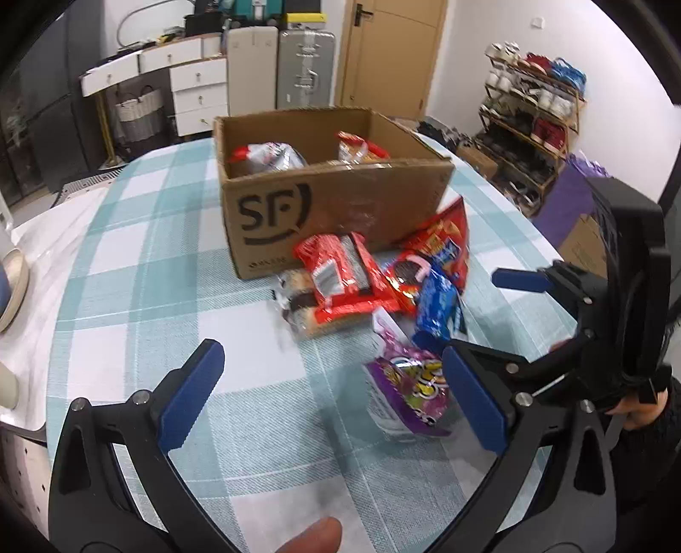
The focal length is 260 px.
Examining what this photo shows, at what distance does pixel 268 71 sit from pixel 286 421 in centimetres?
193.8

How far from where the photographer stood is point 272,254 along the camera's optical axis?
0.843 ft

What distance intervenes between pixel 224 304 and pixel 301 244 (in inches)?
4.18

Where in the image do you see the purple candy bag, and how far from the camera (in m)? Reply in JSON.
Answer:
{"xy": [409, 391], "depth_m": 0.135}

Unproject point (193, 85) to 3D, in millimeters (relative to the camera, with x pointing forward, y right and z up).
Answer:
(1290, -975, 1260)

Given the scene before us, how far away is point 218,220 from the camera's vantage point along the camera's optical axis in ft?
1.141

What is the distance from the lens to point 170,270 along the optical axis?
0.919ft

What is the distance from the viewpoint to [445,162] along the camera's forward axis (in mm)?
246

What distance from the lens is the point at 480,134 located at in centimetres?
197.1

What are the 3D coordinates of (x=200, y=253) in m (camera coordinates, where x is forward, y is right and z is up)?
(0.304, -0.170, 0.017)

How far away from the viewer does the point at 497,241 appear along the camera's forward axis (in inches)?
15.28

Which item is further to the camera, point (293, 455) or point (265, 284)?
point (265, 284)

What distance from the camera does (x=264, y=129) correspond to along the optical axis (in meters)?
0.315

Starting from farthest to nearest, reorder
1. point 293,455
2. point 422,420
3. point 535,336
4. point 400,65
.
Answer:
point 400,65 > point 535,336 > point 293,455 > point 422,420

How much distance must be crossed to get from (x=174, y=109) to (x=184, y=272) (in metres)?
1.957

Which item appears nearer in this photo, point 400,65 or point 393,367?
point 393,367

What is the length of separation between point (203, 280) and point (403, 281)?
220 millimetres

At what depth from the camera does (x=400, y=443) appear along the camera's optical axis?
18.1 centimetres
